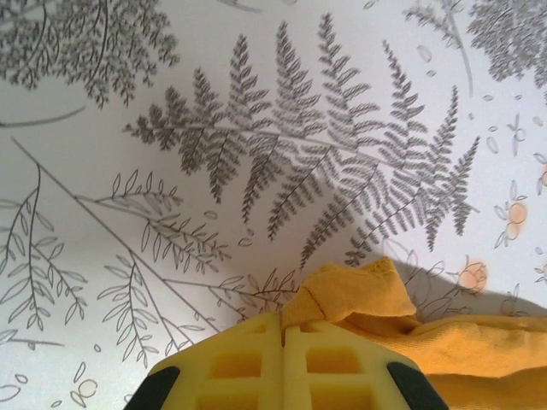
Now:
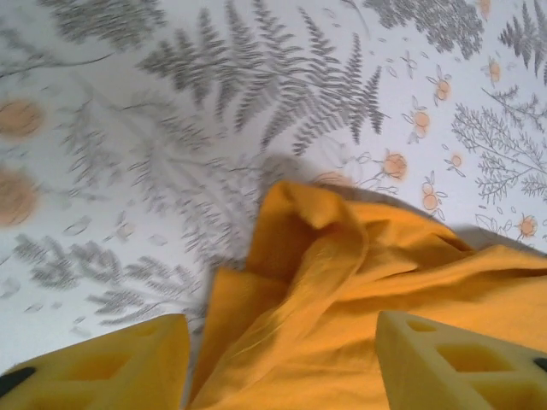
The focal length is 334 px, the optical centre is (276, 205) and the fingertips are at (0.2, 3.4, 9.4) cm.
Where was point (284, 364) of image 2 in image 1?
out of view
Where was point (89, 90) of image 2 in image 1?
[42, 168]
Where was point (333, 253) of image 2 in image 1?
out of view
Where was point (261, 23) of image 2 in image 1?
[326, 65]
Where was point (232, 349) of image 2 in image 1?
out of view
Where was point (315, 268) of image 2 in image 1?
out of view
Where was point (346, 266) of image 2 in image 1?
out of view
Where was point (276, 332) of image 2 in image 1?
out of view
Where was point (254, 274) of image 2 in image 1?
out of view
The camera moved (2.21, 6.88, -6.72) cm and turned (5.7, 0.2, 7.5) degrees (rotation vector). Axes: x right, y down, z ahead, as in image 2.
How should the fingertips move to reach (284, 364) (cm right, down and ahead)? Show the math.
Match in image 1: out of view, so can't triangulate
Depth by eye ≈ 17.0 cm
Right of the camera = (x - centre x) * depth / focal length = (284 - 276) * 17.0 / 334 = 0.4 cm
Down from the camera = (y - centre y) * depth / focal length = (364 - 205) * 17.0 / 334 = 8.1 cm
Offset = (right, down, depth) - fingertips = (0.4, 8.1, 17.0) - (0.2, 3.4, 9.4) = (0.2, 4.7, 7.6) cm
If I closed now, would that point be between the fingertips? no
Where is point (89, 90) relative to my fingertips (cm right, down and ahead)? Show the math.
Match in image 1: (42, 168)
Lens distortion: small
Corrected for the turn = (42, 168) rotated by (-5.7, -0.2, -7.5) degrees = (40, 232)
Parallax in y = 232 - 90 = 142 px
Pixels from centre = 232 - 205 = 27 px
Depth = (focal length * move down - pixels from centre * move ahead) / parallax = (334 * 6.88 - 27 * (-6.72)) / 142 = (2297.92 - (-181.44)) / 142 = 2479.36 / 142 = 17.5 cm
Right of the camera = (x - centre x) * depth / focal length = (89 - 276) * 17.5 / 334 = -9.8 cm
Down from the camera = (y - centre y) * depth / focal length = (90 - 205) * 17.5 / 334 = -6.0 cm
Offset = (right, down, depth) - fingertips = (-9.8, -6.0, 17.5) - (0.2, 3.4, 9.4) = (-10.0, -9.4, 8.1) cm
If I closed now, would that point be between the fingertips? no
